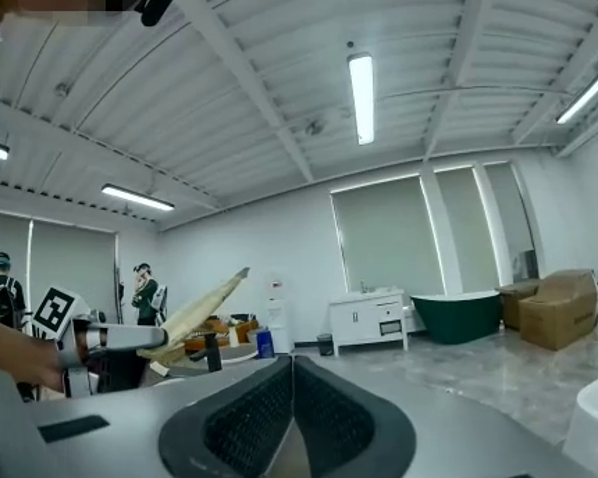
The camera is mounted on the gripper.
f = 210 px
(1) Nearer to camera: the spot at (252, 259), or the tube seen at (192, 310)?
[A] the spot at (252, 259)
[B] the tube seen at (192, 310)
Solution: [B] the tube seen at (192, 310)
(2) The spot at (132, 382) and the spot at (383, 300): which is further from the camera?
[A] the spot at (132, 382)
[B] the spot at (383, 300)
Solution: [B] the spot at (383, 300)
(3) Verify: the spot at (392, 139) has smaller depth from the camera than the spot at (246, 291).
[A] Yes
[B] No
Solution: [A] Yes
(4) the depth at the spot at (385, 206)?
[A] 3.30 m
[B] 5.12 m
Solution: [A] 3.30 m
